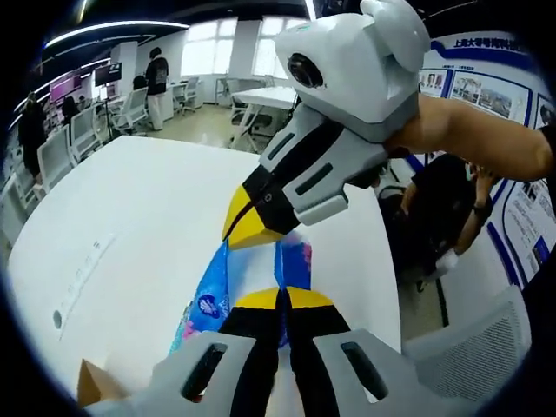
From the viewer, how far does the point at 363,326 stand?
8.70 inches

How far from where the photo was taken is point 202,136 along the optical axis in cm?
249.4

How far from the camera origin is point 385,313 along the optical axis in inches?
9.36

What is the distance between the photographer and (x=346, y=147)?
0.097 m

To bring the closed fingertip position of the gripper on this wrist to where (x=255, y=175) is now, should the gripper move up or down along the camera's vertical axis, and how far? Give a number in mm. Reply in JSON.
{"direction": "up", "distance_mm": 73}

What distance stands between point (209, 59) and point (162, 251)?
519.9 cm

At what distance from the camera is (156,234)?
28.1cm

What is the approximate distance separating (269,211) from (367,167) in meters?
0.064

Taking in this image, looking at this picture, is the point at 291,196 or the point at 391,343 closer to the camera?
the point at 291,196

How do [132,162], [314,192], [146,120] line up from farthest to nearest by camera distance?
[146,120] > [132,162] > [314,192]

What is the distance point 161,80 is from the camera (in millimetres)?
1866

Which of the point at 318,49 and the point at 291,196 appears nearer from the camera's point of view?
the point at 318,49

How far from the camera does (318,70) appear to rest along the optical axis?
7.0cm

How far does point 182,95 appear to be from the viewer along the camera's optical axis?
10.247 ft

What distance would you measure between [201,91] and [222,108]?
77.7 cm

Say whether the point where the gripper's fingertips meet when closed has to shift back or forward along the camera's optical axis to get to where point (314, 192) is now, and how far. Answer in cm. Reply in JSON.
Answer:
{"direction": "back", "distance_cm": 2.1}

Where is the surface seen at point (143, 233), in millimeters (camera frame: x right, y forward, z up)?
(-271, 276, -52)

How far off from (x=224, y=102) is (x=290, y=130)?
480.2cm

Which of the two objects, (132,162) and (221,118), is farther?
(221,118)

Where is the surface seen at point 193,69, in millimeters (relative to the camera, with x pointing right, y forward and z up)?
(-2430, 3427, 3663)

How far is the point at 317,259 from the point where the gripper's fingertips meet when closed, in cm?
20.0

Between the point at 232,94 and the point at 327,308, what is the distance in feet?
7.014

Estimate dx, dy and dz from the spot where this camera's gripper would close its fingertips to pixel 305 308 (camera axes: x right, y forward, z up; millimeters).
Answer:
(13, -46, 1)

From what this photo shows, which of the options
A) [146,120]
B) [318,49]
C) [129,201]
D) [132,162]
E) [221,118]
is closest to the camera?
[318,49]

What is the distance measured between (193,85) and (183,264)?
4569mm

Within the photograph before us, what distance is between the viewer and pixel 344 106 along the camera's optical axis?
3.17 inches

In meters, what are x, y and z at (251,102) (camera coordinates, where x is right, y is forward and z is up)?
(-0.338, 1.662, 1.065)
